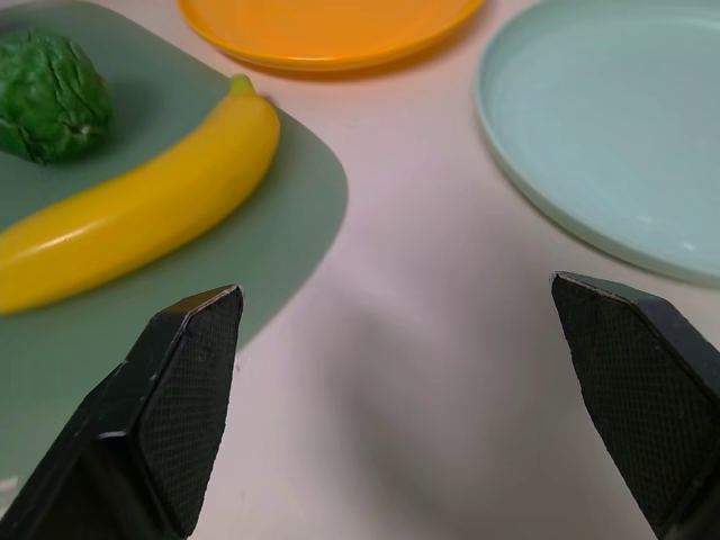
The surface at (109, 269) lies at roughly 6.3 inches from the camera.
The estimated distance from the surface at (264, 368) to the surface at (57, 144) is 5.5 inches.
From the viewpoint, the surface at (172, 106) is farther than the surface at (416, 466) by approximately 4.1 inches.
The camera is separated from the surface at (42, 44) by 7.3 inches.
